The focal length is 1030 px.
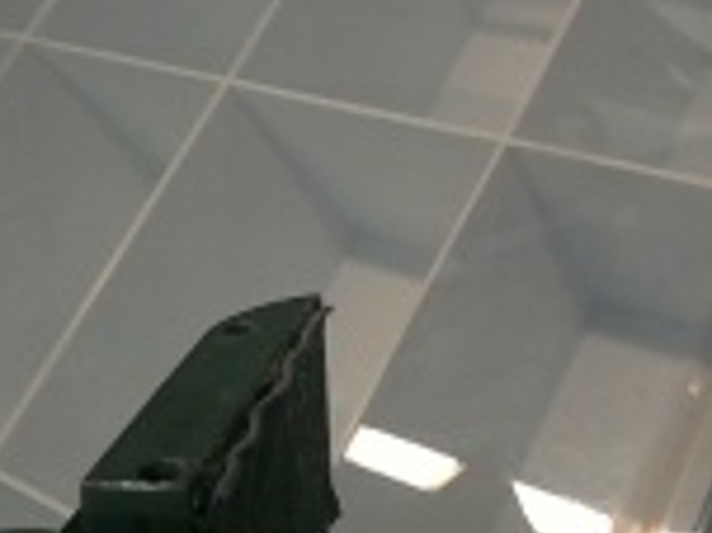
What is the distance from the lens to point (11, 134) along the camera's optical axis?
0.230m

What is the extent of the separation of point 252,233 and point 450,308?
5.6cm

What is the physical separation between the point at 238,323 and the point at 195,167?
10.2 cm

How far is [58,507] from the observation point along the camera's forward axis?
0.174 meters

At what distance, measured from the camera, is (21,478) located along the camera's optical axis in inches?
6.97

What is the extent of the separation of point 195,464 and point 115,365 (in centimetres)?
11.9

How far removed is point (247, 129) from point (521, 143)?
2.44 inches

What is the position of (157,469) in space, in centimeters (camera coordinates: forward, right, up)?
(7.4, -1.4, -1.4)

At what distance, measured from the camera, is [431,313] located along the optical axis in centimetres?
15.4

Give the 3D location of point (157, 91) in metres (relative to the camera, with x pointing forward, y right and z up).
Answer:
(0.215, -0.038, 0.035)

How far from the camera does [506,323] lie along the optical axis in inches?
6.22

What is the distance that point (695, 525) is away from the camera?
98 millimetres

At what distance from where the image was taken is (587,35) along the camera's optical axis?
166mm

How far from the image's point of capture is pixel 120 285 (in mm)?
189

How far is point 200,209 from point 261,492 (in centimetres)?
12.0

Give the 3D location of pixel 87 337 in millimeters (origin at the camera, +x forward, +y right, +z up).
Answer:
(187, -45, -12)

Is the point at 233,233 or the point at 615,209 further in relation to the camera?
the point at 233,233

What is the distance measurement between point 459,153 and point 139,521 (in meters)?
0.108

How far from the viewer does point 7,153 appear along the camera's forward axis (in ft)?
0.752
